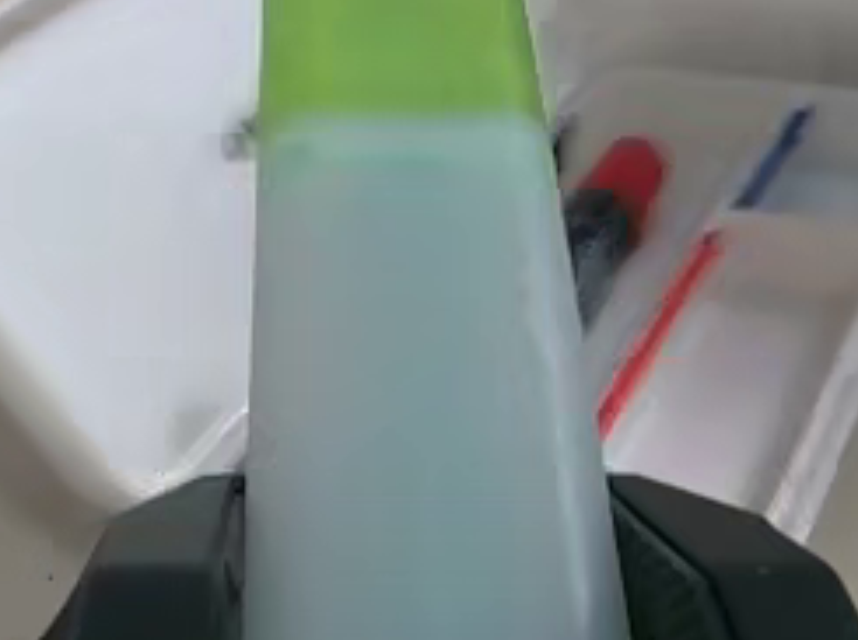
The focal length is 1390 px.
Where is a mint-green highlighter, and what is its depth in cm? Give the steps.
Pixel: (418, 592)
Edges: (246, 545), (614, 545)
Span in pixels = 614 - 246 = 368 px
Actual span ≈ 2.3 cm
Depth = focal length * actual span / span in pixels = 1390 * 2.3 / 368 = 8.7 cm
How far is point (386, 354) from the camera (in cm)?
9.6
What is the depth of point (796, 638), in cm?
7.0
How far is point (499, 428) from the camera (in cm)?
9.1
